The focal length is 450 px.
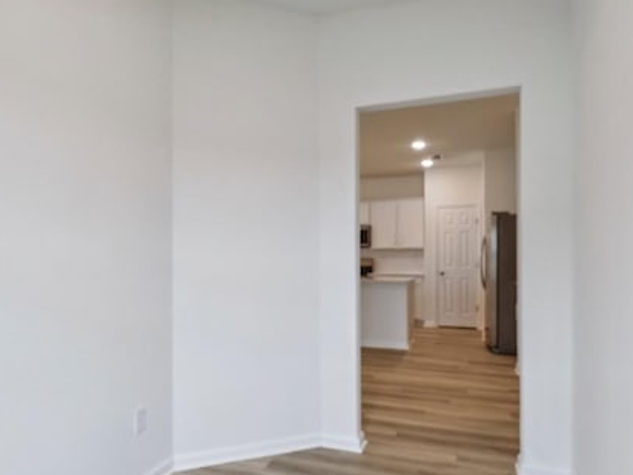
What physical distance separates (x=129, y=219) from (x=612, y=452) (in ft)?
7.62

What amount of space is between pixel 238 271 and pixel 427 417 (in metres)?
1.97

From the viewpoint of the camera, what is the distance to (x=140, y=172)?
2.35 metres

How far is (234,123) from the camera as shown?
9.11 ft

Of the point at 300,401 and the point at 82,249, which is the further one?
the point at 300,401

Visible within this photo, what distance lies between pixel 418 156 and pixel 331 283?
4622 mm

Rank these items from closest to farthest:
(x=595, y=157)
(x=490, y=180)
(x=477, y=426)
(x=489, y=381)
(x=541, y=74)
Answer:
(x=595, y=157), (x=541, y=74), (x=477, y=426), (x=489, y=381), (x=490, y=180)

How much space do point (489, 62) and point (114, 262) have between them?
2.41 m

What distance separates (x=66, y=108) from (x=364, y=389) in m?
3.49

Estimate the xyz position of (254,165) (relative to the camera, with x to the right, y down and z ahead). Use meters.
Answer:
(-0.41, -0.46, 2.82)

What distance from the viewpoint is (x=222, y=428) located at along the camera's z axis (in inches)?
107

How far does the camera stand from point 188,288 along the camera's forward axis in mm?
2643

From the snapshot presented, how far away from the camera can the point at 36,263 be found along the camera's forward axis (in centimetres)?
171

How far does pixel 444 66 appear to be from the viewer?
9.39 feet

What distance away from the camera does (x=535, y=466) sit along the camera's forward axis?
2.67 m

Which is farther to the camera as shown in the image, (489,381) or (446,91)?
(489,381)

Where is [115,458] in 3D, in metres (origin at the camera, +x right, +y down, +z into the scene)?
(-1.02, 1.12, 2.14)

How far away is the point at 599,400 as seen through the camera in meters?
2.03

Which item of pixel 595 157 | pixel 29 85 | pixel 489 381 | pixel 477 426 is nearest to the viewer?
pixel 29 85

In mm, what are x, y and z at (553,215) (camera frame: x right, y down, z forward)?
(1290, -117, 2665)

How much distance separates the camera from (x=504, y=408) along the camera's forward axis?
12.8ft

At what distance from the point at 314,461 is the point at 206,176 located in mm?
1880
